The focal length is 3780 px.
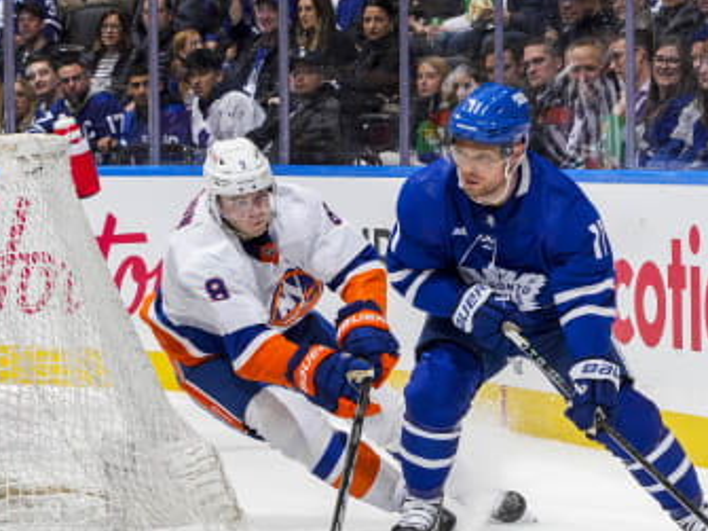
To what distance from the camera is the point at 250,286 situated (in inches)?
312

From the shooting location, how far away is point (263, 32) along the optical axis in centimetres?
1395

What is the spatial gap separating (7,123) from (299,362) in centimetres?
729

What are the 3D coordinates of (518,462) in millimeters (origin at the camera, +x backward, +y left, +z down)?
(-10544, -459, 547)

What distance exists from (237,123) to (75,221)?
6.32m

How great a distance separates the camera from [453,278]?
7715 mm

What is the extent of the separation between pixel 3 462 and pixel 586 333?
119 cm

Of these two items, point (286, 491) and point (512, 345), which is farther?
point (286, 491)

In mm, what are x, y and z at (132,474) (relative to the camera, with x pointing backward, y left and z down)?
(-7478, 439, 414)

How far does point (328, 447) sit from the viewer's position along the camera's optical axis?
8.09 meters

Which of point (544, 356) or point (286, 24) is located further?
point (286, 24)

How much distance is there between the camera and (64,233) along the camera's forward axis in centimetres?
763

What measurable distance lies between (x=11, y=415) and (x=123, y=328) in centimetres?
34

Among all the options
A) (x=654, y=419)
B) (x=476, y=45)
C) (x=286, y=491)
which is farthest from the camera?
(x=476, y=45)

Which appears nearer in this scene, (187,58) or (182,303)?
(182,303)

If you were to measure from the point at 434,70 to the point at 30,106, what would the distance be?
7.88ft

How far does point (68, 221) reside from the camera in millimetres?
7691

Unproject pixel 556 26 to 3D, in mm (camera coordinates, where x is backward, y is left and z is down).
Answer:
(-11922, -638, -751)

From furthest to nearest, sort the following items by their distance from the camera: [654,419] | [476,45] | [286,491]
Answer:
[476,45] → [286,491] → [654,419]

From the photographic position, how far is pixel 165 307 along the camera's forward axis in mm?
8300

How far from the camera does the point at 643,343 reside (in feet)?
35.0

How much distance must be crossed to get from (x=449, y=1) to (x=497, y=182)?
5.45m

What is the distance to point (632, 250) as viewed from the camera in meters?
10.7
